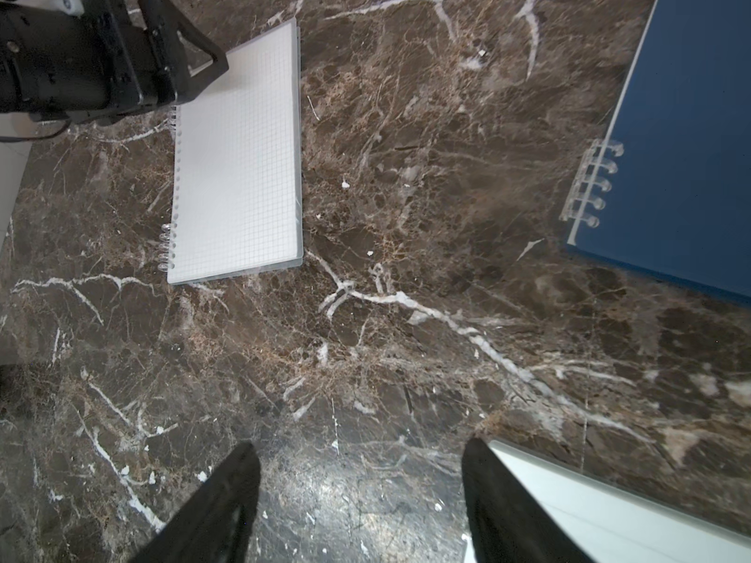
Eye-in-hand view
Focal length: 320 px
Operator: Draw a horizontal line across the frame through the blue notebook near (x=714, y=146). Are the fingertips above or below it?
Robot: The fingertips appear below the blue notebook near (x=714, y=146) in the frame.
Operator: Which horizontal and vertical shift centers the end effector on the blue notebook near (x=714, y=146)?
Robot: Needs 172 millimetres right and 73 millimetres up to point at the blue notebook near (x=714, y=146).
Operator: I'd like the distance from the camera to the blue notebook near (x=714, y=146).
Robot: About 153 millimetres.
